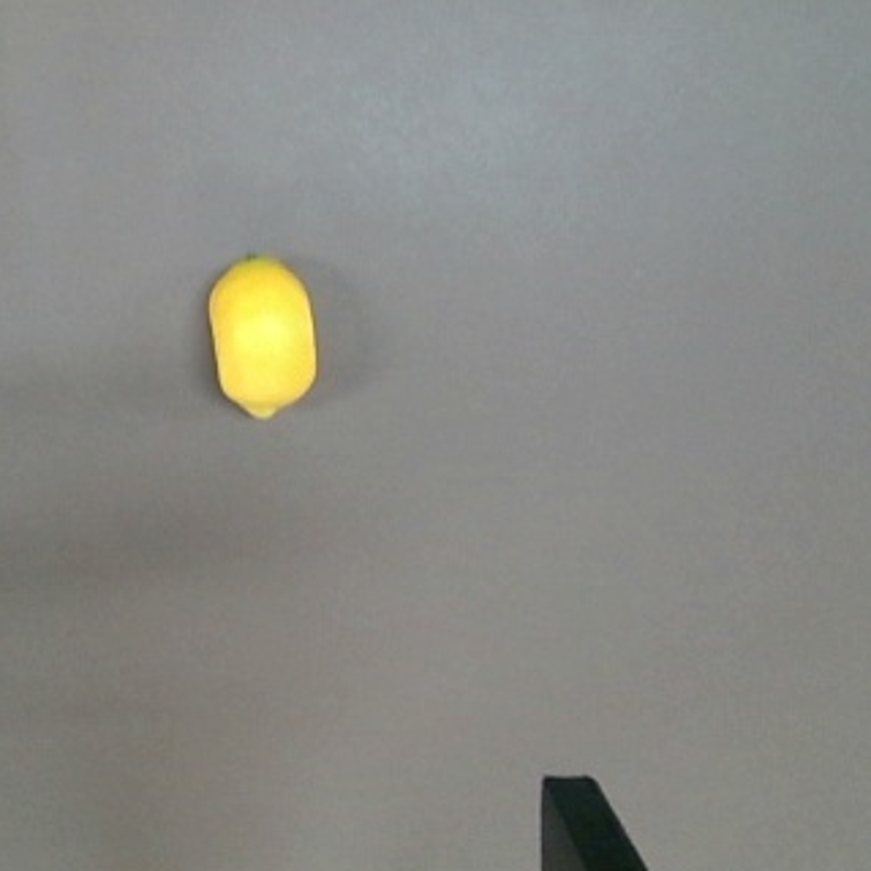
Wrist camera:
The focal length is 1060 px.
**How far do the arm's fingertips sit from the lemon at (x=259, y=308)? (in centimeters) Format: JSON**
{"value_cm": 43.0}

